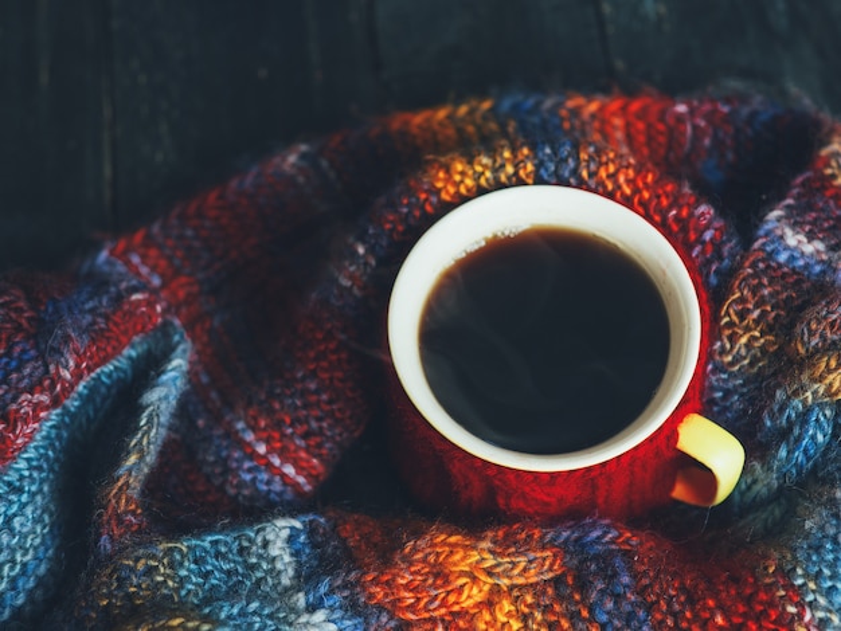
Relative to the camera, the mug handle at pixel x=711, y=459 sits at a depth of 17 inches.
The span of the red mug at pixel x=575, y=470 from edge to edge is 4 inches.
